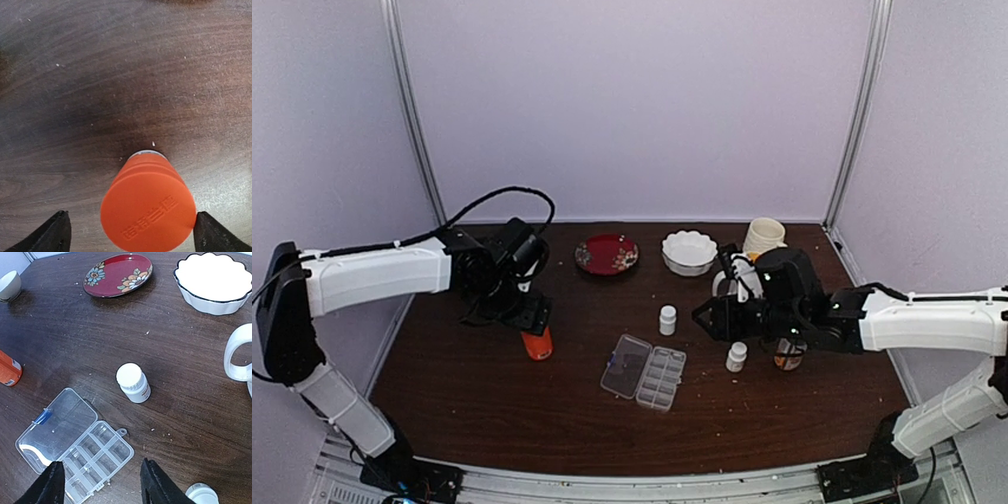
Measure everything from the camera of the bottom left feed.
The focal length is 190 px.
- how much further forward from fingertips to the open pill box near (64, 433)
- 145 millimeters
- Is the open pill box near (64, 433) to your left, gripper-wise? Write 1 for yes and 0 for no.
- 1
